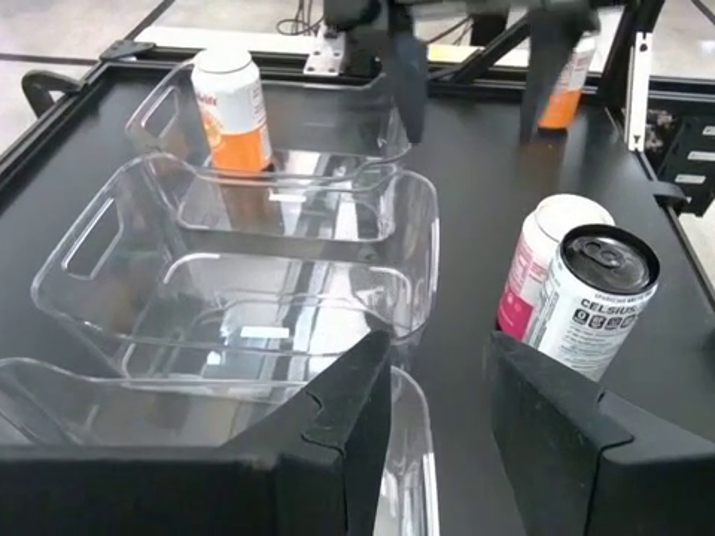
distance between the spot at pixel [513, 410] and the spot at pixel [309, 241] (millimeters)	424
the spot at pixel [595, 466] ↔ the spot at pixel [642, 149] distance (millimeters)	686
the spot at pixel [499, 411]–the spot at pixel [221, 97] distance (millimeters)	471
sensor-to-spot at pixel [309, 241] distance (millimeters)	500
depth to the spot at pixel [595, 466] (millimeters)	60
